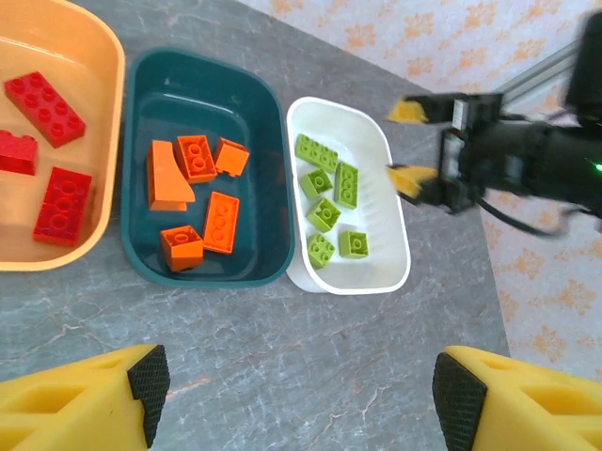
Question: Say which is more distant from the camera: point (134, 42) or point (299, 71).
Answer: point (299, 71)

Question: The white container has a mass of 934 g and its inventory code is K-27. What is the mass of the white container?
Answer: The mass of the white container is 934 g.

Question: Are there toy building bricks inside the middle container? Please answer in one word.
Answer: Yes

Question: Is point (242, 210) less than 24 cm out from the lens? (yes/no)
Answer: No.

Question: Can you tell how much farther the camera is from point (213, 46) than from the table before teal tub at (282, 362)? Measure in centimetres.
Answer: 7.9

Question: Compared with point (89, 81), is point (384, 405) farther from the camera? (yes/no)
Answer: Yes.

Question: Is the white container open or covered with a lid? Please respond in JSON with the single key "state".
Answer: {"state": "open"}

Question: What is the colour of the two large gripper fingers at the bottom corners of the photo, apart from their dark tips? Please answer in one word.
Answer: Yellow

